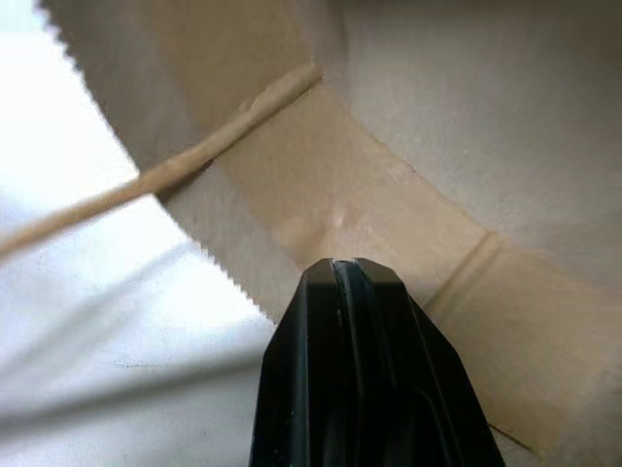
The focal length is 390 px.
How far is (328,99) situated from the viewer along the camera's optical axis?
12.5cm

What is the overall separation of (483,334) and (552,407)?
2.1cm

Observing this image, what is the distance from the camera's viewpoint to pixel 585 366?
3.60 inches

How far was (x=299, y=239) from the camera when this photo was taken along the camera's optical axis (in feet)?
0.358

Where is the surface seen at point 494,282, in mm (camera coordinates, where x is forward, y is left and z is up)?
(107, -53, -14)

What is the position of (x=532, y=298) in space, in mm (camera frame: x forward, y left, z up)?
(104, -62, -18)

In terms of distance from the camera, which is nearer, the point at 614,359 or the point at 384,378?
the point at 384,378

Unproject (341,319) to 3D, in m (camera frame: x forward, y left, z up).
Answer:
(0.067, -0.006, -0.015)

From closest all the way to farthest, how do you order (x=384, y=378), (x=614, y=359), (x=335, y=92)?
1. (x=384, y=378)
2. (x=614, y=359)
3. (x=335, y=92)

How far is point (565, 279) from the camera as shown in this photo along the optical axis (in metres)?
0.102

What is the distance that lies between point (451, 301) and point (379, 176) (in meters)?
0.044

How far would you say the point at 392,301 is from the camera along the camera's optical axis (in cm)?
7.1

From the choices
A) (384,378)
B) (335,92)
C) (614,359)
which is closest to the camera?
(384,378)

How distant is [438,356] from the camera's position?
6.5 centimetres

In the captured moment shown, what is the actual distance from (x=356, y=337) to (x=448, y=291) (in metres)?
0.049

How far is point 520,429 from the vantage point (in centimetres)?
8.5

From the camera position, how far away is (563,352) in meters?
0.095

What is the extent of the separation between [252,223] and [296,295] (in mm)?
35

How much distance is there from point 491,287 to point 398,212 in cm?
3.4

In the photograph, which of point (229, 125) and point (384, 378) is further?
point (229, 125)

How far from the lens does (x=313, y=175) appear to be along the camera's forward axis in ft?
0.386

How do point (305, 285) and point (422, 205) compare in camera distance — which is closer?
point (305, 285)

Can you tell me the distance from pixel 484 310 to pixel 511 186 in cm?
3.8
